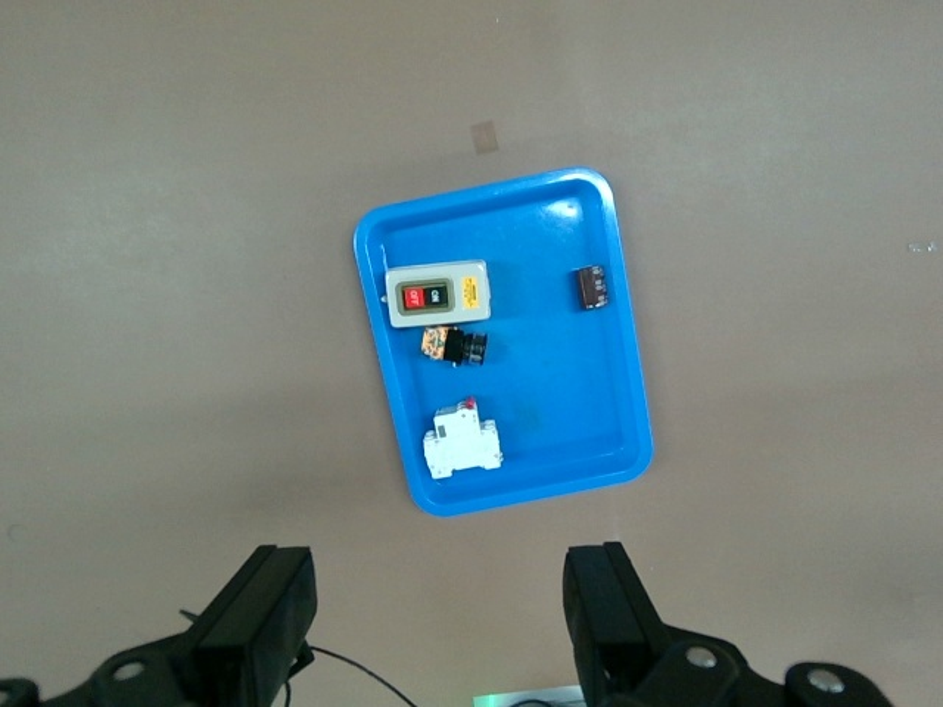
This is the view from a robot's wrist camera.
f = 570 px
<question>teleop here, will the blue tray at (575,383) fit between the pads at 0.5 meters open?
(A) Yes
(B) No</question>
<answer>A</answer>
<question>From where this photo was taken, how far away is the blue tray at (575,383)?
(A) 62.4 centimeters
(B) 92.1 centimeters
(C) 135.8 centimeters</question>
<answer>A</answer>
